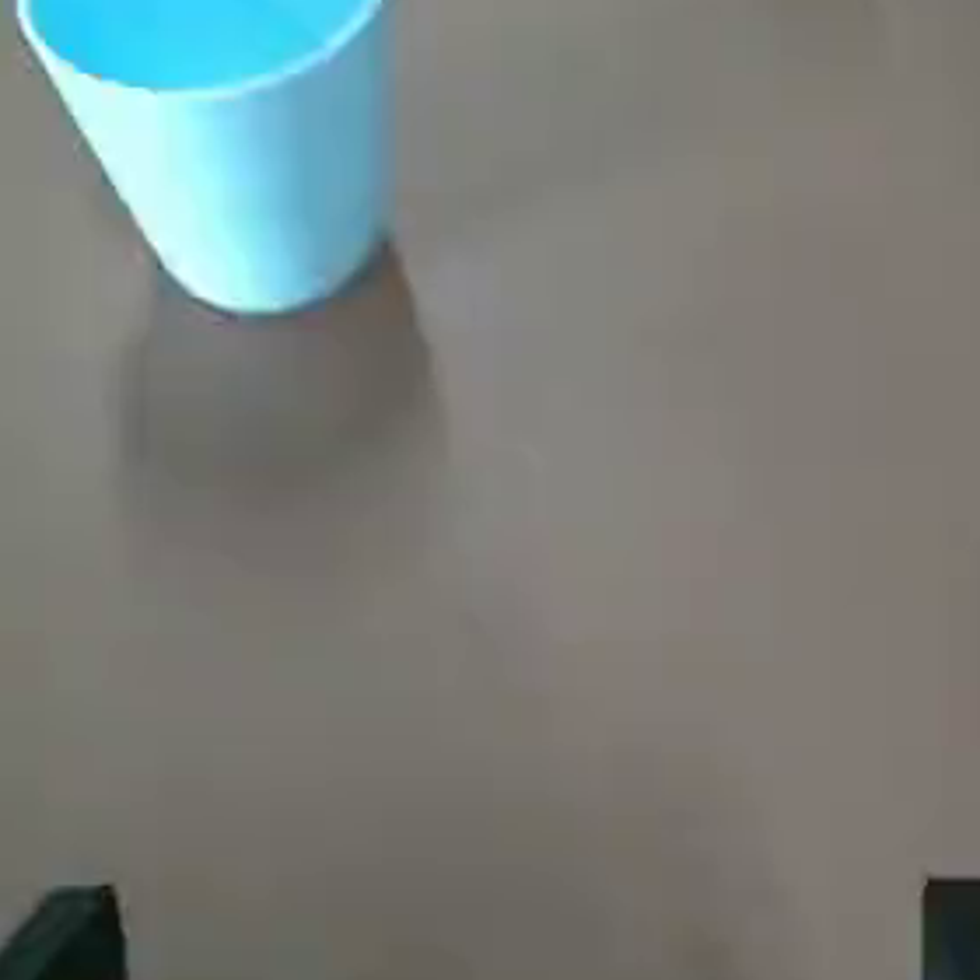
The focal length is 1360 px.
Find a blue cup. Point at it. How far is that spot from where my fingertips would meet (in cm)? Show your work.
Where the fingertips would meet: at (535, 890), depth ≈ 15.6 cm
Blue cup: at (204, 5), depth ≈ 31.7 cm
Ahead = object depth - fingertip depth = 31.7 - 15.6 = 16.1 cm
Right of the fingertips ≈ -8.6 cm
Down from the fingertips ≈ -15.1 cm
Straight-line distance = √(ahead² + right² + down²) = √(16.1² + (-8.6)² + (-15.1)²) = 23.7 cm
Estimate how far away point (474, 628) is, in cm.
29.0
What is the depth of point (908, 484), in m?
0.311
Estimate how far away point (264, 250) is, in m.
0.307
